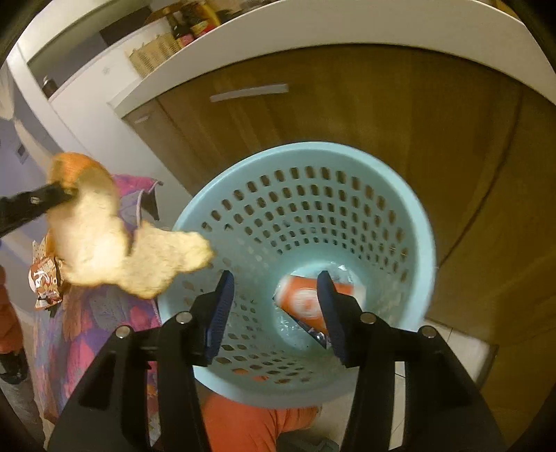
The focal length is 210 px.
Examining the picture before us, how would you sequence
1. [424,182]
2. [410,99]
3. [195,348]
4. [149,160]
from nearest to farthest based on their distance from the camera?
1. [195,348]
2. [410,99]
3. [424,182]
4. [149,160]

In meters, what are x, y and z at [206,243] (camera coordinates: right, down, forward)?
(-0.050, 0.013, 0.148)

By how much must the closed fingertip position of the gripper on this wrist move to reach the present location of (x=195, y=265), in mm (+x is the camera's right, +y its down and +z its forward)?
(-58, -9, 12)

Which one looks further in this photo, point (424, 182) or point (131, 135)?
point (131, 135)

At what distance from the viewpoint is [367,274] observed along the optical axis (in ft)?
1.027

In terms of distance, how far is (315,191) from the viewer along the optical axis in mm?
288

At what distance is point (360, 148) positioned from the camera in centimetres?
22.6

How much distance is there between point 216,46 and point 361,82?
6.48 inches

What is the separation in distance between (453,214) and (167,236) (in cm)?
30.6

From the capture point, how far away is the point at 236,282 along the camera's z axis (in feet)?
1.046

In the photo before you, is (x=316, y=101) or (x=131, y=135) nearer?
(x=316, y=101)

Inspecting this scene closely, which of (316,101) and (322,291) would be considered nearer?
(322,291)

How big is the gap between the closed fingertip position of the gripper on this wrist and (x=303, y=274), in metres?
0.280

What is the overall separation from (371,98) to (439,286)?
1.276ft

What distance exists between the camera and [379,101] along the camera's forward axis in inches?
6.22

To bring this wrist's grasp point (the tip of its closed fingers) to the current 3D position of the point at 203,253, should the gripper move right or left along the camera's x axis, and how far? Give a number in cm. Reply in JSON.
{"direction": "left", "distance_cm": 5.3}

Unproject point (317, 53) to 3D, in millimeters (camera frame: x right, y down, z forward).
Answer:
(37, -159, 148)

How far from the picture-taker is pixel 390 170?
179 millimetres

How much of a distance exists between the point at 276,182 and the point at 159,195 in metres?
0.769

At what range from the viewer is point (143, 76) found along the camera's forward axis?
538mm

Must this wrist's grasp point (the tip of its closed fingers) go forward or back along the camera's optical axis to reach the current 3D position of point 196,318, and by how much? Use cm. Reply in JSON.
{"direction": "back", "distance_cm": 5.2}

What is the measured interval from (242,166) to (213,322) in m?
0.218

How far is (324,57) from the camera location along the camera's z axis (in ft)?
0.486

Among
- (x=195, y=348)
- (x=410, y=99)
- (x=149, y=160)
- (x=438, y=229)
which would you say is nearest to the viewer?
(x=195, y=348)

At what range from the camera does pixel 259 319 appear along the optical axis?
12.92 inches

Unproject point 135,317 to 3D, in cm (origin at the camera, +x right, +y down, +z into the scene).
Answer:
(-13.9, 9.0, 16.2)

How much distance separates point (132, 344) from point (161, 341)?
0.013m
